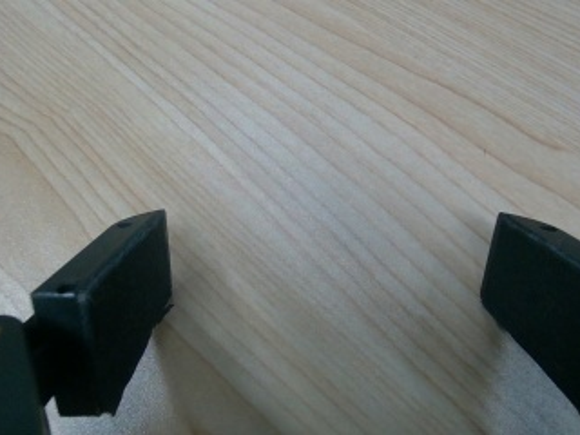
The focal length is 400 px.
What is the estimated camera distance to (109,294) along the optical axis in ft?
0.22

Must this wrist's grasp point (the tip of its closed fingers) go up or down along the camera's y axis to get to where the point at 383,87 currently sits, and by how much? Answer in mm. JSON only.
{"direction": "up", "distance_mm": 50}

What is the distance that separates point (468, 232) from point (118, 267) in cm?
8.8

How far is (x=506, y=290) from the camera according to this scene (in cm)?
7.9

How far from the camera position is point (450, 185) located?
11.5cm

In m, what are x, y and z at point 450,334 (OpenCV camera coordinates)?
(0.039, 0.028, 0.095)

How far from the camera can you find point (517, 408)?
0.09m

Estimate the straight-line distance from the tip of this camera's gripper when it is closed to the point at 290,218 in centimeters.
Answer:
1.0

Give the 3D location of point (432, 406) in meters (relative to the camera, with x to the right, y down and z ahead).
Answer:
(0.032, 0.042, 0.088)

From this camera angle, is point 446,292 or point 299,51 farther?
point 299,51

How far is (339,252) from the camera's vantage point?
105mm

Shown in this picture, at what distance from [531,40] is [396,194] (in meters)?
0.09

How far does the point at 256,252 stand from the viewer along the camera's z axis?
10.6cm

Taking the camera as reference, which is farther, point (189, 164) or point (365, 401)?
point (189, 164)

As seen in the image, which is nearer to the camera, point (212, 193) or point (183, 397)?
point (183, 397)

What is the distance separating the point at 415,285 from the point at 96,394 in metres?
0.07

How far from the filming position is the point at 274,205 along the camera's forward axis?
4.42 inches

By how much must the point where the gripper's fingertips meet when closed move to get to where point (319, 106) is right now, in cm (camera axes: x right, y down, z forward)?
(0.2, -4.3, 1.7)

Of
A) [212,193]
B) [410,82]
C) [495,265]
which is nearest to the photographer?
[495,265]

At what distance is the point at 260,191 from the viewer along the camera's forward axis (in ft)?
0.38

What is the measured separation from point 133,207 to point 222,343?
0.05m

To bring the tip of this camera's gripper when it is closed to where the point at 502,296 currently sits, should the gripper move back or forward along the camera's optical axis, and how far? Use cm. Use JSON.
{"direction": "back", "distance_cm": 3.1}

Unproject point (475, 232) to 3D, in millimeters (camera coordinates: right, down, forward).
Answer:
(51, 4, 108)

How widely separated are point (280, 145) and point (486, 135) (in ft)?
0.21

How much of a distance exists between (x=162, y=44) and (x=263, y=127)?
0.182ft

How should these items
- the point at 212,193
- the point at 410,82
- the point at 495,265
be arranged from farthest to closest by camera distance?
1. the point at 410,82
2. the point at 212,193
3. the point at 495,265

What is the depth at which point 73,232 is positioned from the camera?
10.8 cm
